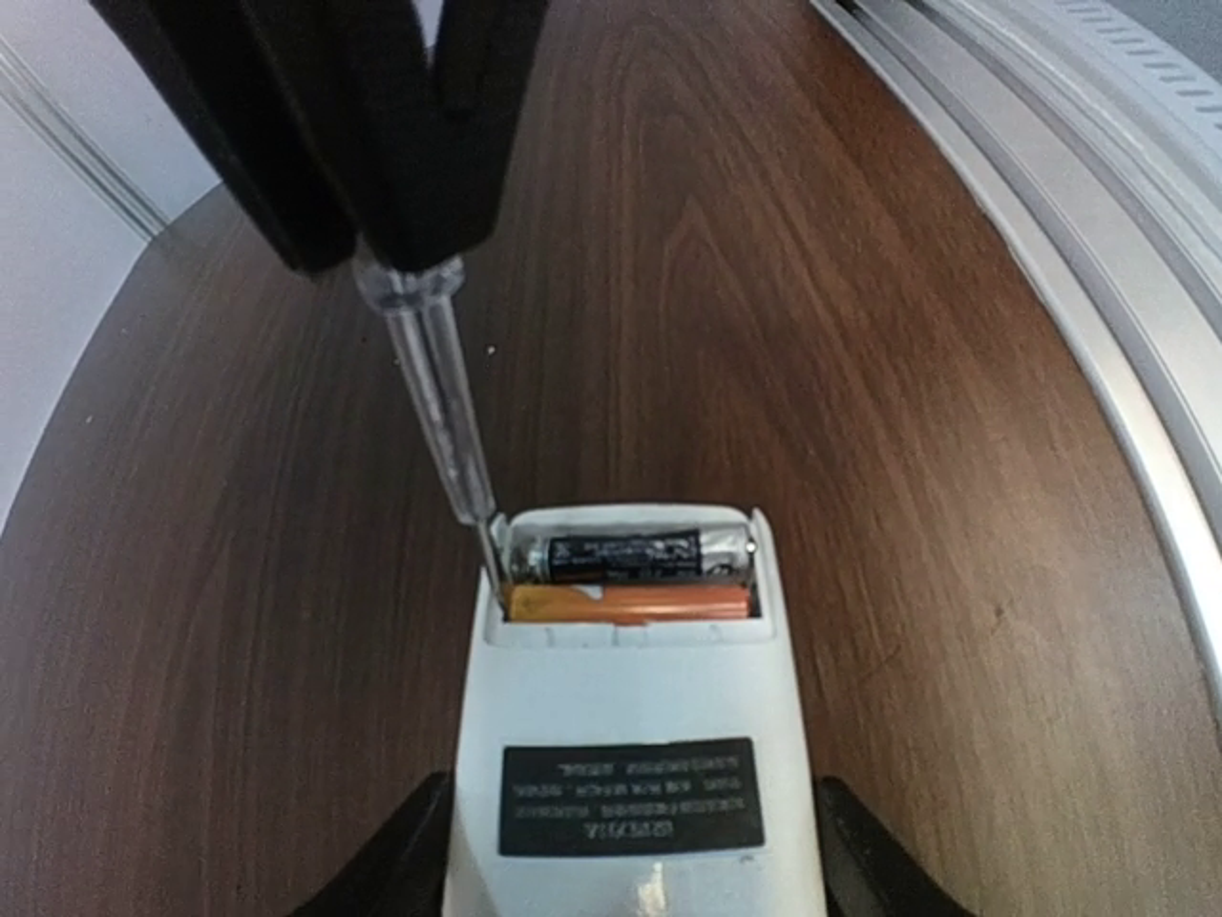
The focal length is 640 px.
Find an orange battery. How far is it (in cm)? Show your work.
Pixel: (531, 602)
Edges: (510, 604), (749, 604)
Size in the image = 749 - 510 = 239 px
Physical size ≈ 4.2 cm
Distance from the camera = focal length * physical size / size in the image = 640 * 4.2 / 239 = 11.2 cm
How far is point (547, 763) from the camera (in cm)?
8.6
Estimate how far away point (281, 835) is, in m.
0.137
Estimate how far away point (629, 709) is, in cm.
9.3
